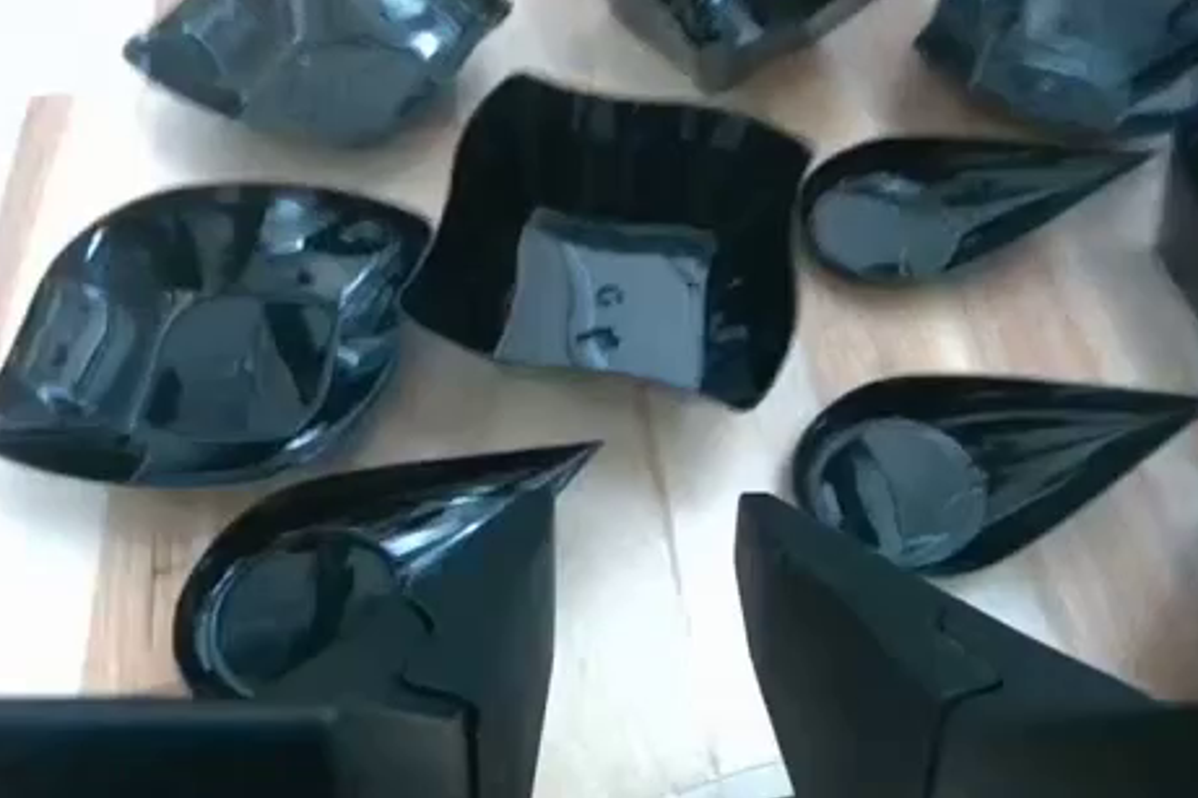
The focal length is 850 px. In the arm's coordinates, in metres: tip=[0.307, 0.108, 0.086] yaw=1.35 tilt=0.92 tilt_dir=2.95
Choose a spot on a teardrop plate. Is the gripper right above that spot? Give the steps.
Teardrop plate: pixel (320, 588)
Spot straight below the gripper: (633, 679)
Error right in the image ≈ -0.069 m
Error up in the image ≈ 0.019 m
Image right, in the arm's axes = (cos(yaw), sin(yaw)) = (cos(1.35), sin(1.35)) = (0.219, 0.976)
Image up, in the arm's axes = (-sin(yaw), cos(yaw)) = (-0.976, 0.219)
Move = error right × image right + error up × image up = -0.069 × (0.219, 0.976) + 0.019 × (-0.976, 0.219) = (-0.034, -0.063) m
New position = tip + move = (0.307, 0.108) + (-0.034, -0.063) = (0.273, 0.045) m
Distance to move = √((-0.034)² + (-0.063)²) = 0.072 m
Lined up (within 0.02 m)? 0.072 ≥ 0.02, so no
